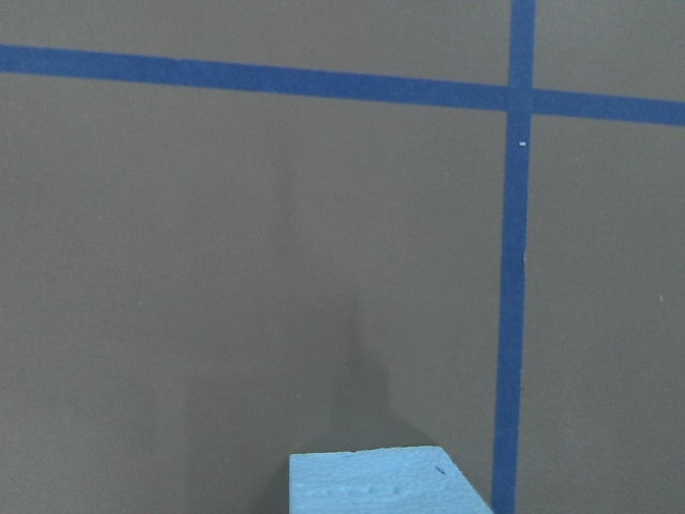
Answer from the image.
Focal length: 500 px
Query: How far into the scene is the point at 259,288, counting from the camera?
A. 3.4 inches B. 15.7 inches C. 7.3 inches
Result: C. 7.3 inches
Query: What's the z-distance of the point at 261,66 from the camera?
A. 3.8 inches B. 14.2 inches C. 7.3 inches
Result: C. 7.3 inches
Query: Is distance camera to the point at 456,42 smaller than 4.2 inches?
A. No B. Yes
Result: A. No
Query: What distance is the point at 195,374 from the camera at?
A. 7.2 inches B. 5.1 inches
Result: A. 7.2 inches
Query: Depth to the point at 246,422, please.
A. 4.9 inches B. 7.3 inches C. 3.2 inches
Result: B. 7.3 inches
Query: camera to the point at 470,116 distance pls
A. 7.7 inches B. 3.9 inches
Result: A. 7.7 inches
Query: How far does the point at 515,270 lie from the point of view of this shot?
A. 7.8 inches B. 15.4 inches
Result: A. 7.8 inches
